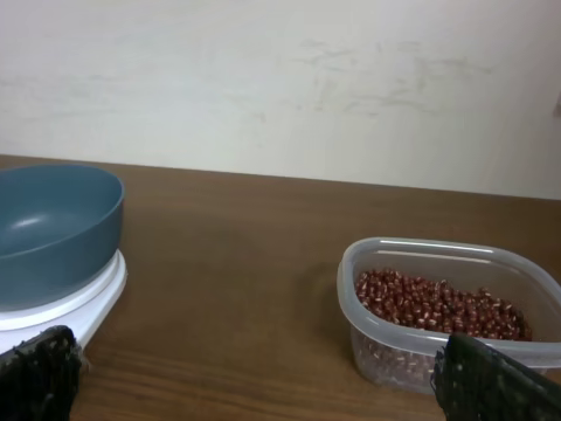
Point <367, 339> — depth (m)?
It's roughly 0.271 m from the lens.

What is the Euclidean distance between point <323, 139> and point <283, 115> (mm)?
Roughly 74 mm.

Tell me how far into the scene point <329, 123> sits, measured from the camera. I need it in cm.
It's roughly 59.1 cm from the lens.

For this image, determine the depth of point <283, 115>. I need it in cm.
It's roughly 59.3 cm from the lens.

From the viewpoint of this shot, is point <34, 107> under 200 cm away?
Yes

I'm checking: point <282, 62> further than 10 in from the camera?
Yes

